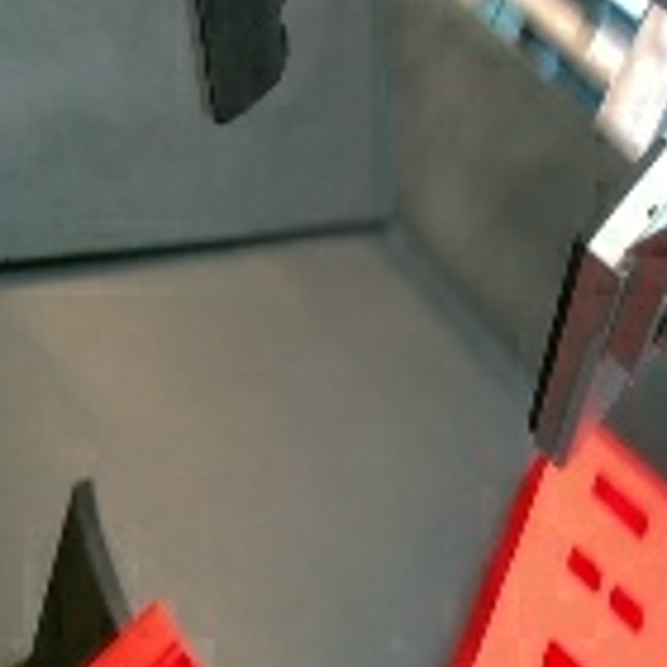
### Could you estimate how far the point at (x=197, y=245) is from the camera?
19 in.

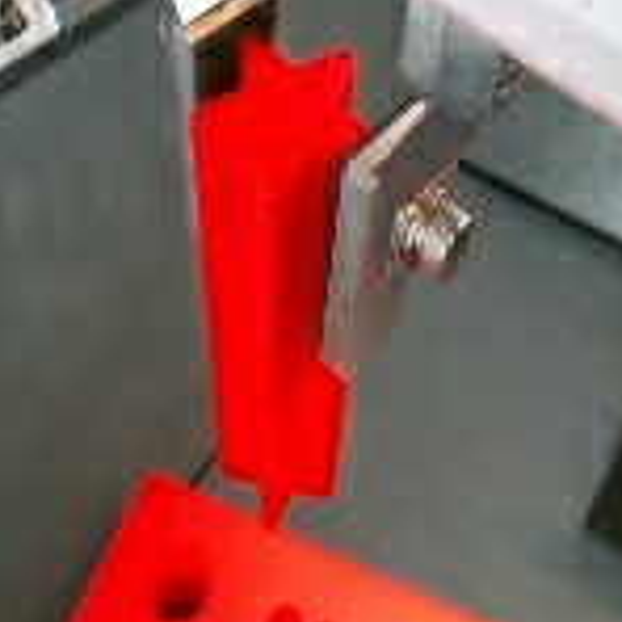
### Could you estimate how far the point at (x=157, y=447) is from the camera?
16 in.

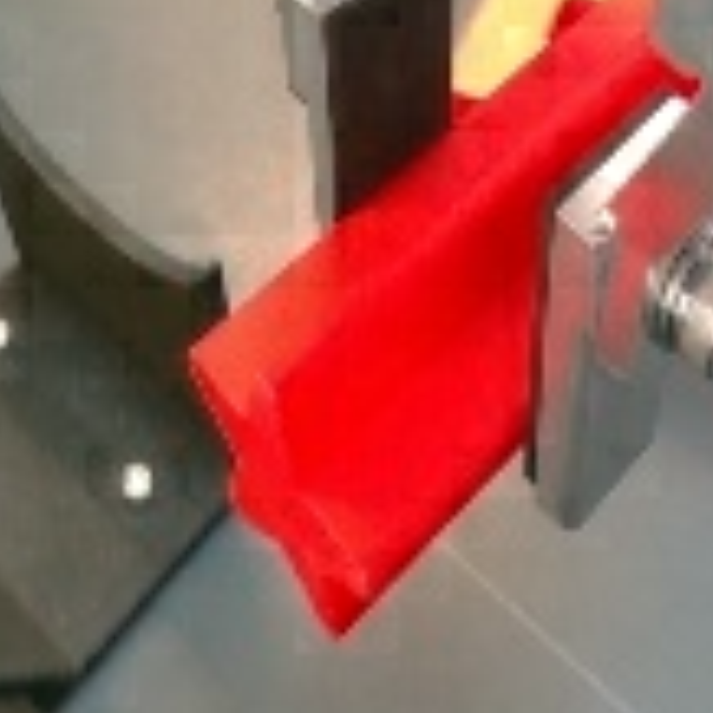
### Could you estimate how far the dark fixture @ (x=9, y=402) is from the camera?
14 in.

